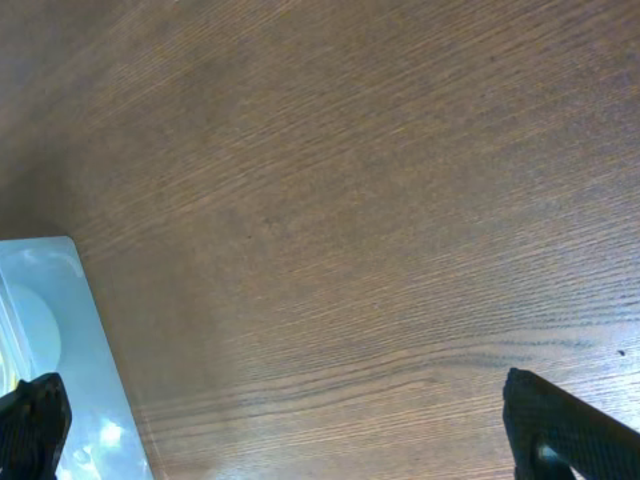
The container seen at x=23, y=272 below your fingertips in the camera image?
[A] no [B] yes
[A] no
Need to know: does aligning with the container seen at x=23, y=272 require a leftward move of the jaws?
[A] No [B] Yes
[B] Yes
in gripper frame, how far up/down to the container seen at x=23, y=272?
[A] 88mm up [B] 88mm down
[B] 88mm down
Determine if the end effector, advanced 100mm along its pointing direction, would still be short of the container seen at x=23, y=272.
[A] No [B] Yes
[B] Yes
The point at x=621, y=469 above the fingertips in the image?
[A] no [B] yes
[A] no
